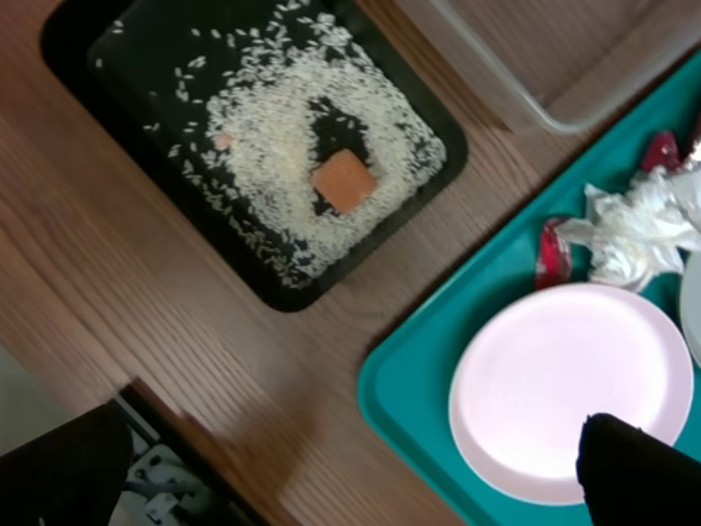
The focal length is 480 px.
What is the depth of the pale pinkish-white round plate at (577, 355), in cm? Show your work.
Real span ≈ 18.9 cm
Edge pixels: (463, 455), (672, 323)
Span in pixels = √((672 − 463)² + (455 − 323)²) = 247 px
Distance = focal length × real span / span in pixels = 480 × 18.9 / 247 = 36.7 cm
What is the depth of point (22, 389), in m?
1.20
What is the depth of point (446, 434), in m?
0.40
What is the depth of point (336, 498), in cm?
41.2
